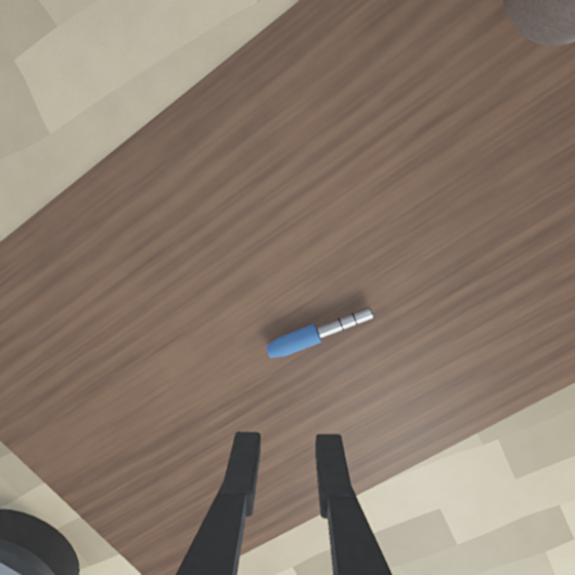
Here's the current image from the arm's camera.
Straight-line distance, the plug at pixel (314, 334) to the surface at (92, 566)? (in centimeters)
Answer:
Roughly 23 cm in a straight line.
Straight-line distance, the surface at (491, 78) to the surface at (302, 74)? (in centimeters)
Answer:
Roughly 8 cm in a straight line.
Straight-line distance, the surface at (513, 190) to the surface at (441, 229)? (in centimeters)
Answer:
Roughly 4 cm in a straight line.
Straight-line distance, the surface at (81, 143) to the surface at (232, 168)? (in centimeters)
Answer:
Roughly 7 cm in a straight line.
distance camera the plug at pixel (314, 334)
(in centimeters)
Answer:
That's 17 cm.
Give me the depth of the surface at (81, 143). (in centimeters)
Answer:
It's roughly 16 cm from the lens.
